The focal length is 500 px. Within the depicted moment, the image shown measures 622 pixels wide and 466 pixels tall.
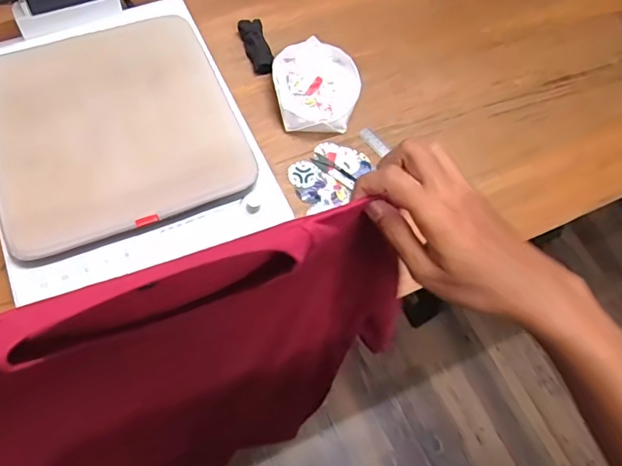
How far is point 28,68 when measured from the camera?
697 millimetres

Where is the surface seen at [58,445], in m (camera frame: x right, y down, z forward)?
(-0.321, 0.270, 0.604)

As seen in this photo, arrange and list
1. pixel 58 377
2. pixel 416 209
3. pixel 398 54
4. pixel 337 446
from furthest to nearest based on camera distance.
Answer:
pixel 337 446
pixel 398 54
pixel 58 377
pixel 416 209

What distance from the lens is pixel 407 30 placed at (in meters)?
1.086

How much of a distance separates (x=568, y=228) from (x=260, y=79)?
1.300m

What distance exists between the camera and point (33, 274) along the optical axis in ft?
2.219

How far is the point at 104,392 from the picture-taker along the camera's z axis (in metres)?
0.654

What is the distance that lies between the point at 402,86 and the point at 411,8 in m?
0.212

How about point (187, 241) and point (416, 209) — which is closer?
point (416, 209)

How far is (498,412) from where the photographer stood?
159.4cm

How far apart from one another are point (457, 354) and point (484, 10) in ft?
3.325

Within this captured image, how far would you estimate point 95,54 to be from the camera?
735 millimetres

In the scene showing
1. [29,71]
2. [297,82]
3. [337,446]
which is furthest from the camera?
[337,446]

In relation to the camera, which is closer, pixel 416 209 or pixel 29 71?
pixel 416 209

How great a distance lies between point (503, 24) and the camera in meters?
1.115

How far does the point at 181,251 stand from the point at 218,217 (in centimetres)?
7.8

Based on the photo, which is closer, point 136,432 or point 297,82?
point 136,432

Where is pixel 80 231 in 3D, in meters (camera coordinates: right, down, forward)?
(-0.347, -0.002, 0.710)

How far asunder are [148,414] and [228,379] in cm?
12.0

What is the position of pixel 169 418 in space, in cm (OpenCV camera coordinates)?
(-20.1, 26.3, 69.2)

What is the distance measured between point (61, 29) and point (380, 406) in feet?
4.239

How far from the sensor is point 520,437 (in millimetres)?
1567

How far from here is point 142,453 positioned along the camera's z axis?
66.9cm
